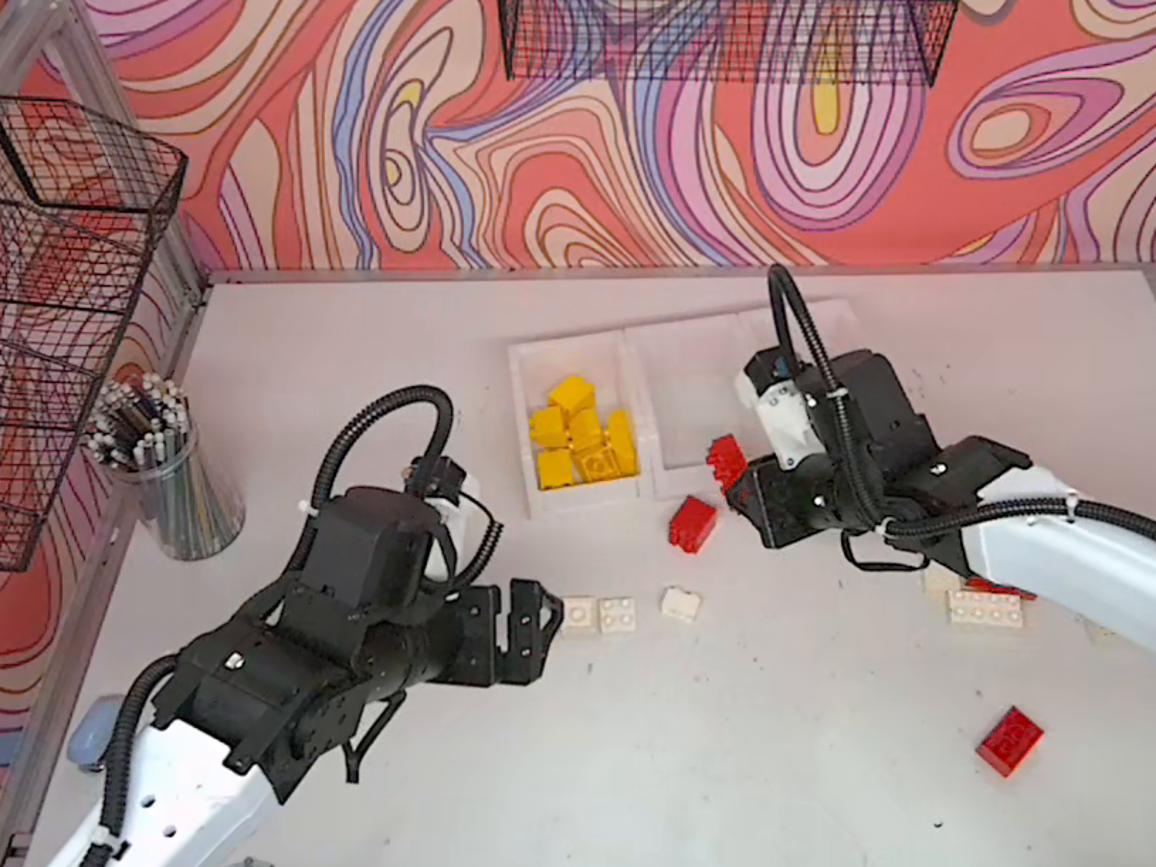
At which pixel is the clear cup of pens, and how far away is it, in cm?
(142, 430), 88.6 cm
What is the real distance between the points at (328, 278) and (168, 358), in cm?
20.6
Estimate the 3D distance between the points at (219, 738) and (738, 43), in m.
0.84
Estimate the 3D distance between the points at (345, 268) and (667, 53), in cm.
48.6
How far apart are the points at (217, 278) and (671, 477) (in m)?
0.64
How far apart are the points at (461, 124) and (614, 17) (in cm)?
20.7
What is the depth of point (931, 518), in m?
0.65
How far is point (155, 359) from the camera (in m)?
1.21
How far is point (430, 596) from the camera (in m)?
0.67
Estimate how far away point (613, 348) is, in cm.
107.4
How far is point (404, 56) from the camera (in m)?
1.08
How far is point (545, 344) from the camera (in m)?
1.08
